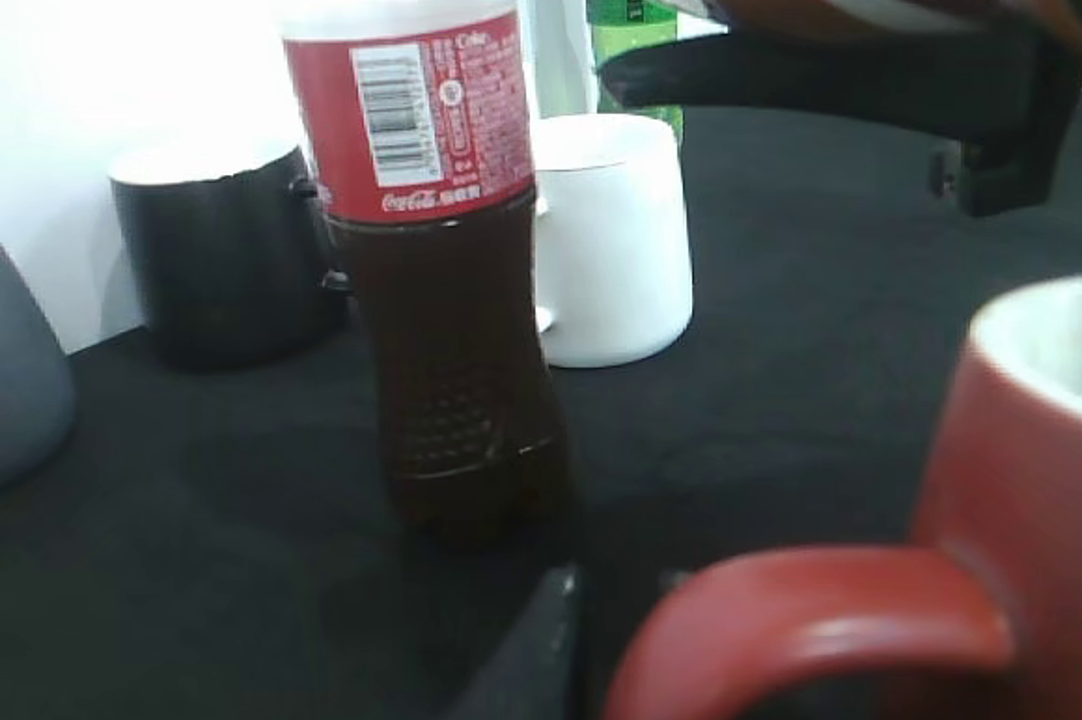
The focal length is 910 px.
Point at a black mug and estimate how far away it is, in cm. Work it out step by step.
Pixel: (215, 245)
Edges: (134, 274), (312, 225)
Size in pixels = √((312 − 134)² + (274 − 225)²) = 185 px
Physical size ≈ 7.7 cm
Depth = focal length × physical size / size in pixels = 910 × 7.7 / 185 = 37.9 cm
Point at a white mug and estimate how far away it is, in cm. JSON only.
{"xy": [607, 235], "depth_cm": 35.1}
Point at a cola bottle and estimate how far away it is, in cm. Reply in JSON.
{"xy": [439, 275], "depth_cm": 23.9}
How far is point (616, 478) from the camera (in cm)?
30.3
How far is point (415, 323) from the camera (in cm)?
24.7
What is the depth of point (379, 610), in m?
0.258
